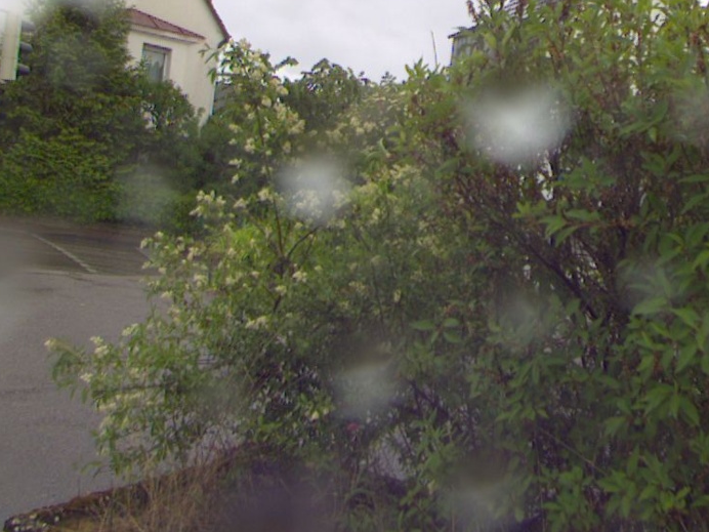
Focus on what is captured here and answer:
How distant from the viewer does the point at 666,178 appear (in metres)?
2.10

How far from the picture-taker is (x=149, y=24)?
27389 millimetres

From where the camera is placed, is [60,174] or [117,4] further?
[117,4]

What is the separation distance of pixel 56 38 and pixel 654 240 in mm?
24305

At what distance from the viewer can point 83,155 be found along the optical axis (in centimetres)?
2486

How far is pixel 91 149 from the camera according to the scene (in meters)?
24.9

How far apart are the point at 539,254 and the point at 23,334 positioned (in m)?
6.13

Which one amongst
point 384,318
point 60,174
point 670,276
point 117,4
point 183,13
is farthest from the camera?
point 183,13

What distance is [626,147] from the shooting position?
88.9 inches

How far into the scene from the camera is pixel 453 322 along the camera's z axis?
283cm

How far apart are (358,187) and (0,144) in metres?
23.6

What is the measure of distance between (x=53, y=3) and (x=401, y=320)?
78.4ft

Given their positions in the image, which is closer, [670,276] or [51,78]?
[670,276]

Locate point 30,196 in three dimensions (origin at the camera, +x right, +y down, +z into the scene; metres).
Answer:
(-7.70, -1.64, 24.47)

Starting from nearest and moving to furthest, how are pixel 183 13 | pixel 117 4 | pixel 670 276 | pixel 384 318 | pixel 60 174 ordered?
1. pixel 670 276
2. pixel 384 318
3. pixel 60 174
4. pixel 117 4
5. pixel 183 13

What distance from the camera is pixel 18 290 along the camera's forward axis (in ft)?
33.9

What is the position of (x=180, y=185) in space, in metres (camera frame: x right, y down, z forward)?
(-4.33, -1.98, 25.53)

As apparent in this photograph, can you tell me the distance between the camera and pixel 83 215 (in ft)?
81.6

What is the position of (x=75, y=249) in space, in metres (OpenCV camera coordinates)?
(-5.42, -0.34, 20.06)

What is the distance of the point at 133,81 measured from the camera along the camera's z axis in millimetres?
25622

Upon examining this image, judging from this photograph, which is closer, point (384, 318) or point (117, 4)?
point (384, 318)

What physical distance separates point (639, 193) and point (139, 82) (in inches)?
959

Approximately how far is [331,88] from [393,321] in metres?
35.9
